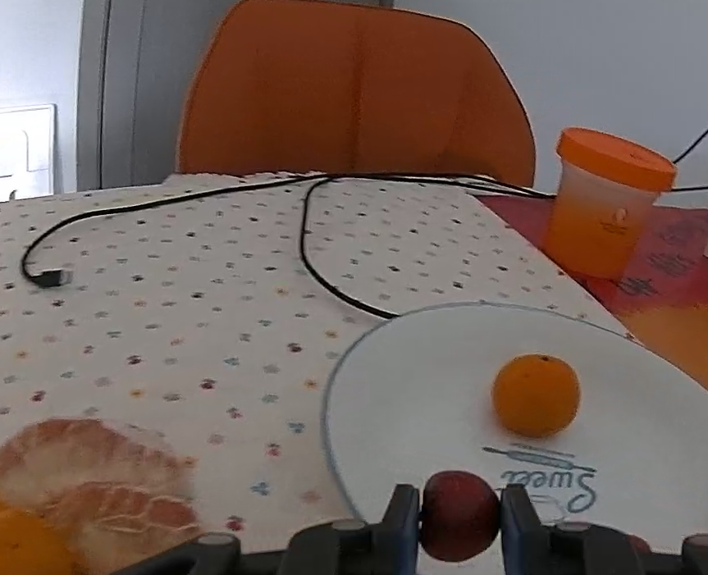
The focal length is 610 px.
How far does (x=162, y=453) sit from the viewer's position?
0.233 meters

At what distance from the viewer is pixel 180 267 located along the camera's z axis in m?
0.391

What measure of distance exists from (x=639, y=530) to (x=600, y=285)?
27.3 cm

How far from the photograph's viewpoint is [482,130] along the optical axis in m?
0.794

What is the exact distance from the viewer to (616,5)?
95.3cm

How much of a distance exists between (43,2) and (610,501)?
1667mm

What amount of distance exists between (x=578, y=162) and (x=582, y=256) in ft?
0.263

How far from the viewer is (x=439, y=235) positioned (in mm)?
492

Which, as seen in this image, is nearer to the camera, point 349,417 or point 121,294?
point 349,417

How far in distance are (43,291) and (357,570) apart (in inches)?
12.75

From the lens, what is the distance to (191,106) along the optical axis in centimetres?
63.9

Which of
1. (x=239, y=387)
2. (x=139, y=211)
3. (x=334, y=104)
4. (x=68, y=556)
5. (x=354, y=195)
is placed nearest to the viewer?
(x=68, y=556)

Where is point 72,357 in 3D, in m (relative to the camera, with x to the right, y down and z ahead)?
(-0.151, 0.033, 0.299)

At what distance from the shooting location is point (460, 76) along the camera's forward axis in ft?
2.605

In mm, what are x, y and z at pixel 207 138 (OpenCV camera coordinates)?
(-164, -165, 650)

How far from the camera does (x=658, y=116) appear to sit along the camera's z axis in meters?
0.903

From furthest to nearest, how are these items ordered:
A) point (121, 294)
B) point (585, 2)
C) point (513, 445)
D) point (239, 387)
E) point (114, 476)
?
point (585, 2)
point (121, 294)
point (239, 387)
point (513, 445)
point (114, 476)

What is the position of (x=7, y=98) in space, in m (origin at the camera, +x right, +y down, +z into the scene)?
(-0.953, -0.525, 1.406)

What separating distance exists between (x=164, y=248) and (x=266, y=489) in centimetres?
22.6

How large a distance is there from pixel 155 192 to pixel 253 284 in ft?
0.602

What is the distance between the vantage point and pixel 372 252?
0.447 m

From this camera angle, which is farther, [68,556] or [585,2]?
[585,2]

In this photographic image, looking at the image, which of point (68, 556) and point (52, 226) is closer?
point (68, 556)
